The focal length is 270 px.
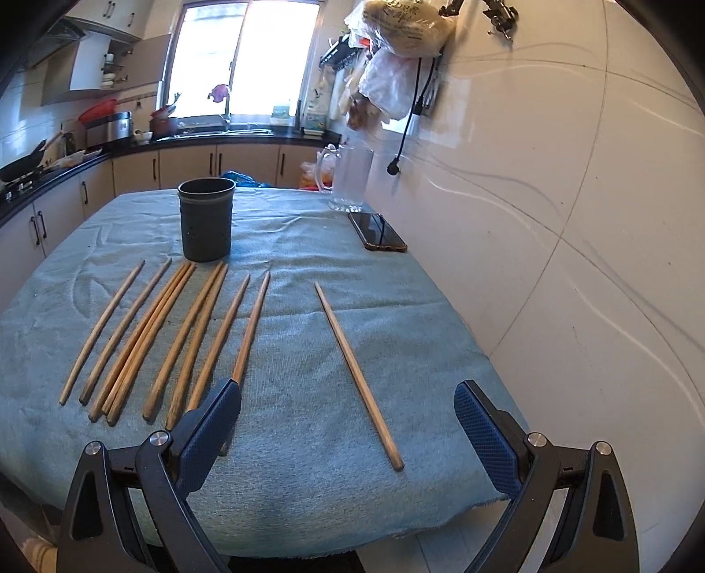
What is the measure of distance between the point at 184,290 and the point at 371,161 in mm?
470

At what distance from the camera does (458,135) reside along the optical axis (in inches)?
19.15

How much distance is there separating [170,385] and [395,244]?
414 millimetres

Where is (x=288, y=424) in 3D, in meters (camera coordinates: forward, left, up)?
(0.190, 0.045, -0.092)

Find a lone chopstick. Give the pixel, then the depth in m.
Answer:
[357, 375], 0.232 m

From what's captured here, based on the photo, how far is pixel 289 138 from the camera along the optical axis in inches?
51.44

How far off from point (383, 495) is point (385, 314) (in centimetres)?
20.7

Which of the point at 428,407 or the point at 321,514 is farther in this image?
the point at 428,407

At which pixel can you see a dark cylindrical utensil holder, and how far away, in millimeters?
(205, 218), 300 millimeters

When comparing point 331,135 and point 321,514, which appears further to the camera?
point 331,135

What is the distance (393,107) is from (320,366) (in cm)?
77.1

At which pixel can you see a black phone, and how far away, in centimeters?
(377, 232), 50.5 centimeters

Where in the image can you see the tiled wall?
(573, 198)

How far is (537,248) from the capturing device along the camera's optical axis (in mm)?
347

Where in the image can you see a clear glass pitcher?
(350, 178)

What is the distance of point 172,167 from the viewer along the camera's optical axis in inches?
46.71

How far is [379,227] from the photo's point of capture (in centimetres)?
52.4

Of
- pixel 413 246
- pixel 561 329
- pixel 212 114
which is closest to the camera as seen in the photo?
pixel 561 329

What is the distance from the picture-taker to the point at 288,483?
5.91 inches

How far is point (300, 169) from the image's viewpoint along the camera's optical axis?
1.437 meters

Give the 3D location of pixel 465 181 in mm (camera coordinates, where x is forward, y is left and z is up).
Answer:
(494, -250, 261)

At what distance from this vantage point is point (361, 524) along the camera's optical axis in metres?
0.134
